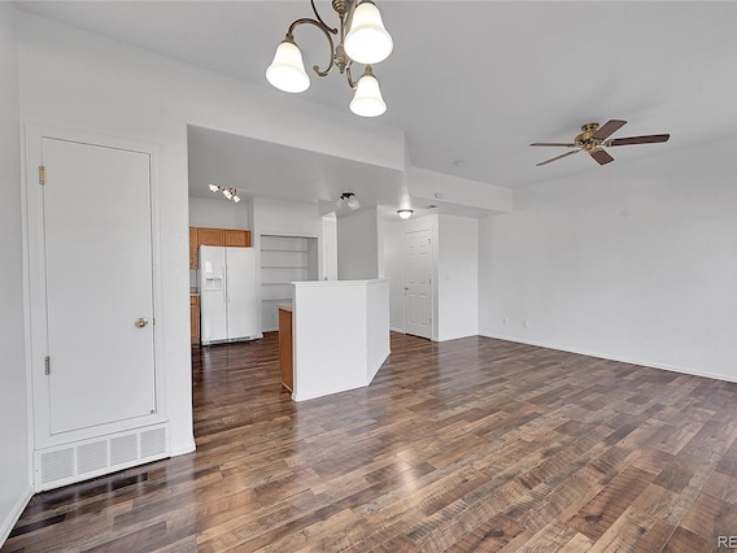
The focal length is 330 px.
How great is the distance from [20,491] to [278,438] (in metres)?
1.42

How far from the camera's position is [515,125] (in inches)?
134

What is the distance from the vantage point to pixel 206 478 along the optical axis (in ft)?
7.14

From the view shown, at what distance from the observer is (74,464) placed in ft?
7.20

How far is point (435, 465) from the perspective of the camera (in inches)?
87.5

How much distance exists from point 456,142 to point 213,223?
520cm

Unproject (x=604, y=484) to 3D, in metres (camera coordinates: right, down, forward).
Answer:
(1.47, 1.30, 1.96)

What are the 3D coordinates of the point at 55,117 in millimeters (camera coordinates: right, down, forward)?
(-1936, -988, 2152)

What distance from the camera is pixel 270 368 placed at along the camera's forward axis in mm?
4654

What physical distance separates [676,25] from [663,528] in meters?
2.97

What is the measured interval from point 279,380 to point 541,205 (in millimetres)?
5047

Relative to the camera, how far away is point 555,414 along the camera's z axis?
9.63 feet

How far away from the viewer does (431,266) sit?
6371 millimetres

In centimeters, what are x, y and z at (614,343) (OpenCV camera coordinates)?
(366, 99, 466)

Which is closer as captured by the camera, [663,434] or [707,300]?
[663,434]

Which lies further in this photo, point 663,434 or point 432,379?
point 432,379

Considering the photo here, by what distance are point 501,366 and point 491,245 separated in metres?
2.79

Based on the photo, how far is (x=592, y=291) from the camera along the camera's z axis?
4.90 metres

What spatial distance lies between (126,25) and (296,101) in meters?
1.17

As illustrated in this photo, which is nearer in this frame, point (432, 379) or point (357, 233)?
point (432, 379)

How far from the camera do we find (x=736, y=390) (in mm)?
3406

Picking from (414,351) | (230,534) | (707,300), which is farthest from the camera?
(414,351)

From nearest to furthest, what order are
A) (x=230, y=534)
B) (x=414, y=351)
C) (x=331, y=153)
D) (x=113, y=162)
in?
1. (x=230, y=534)
2. (x=113, y=162)
3. (x=331, y=153)
4. (x=414, y=351)
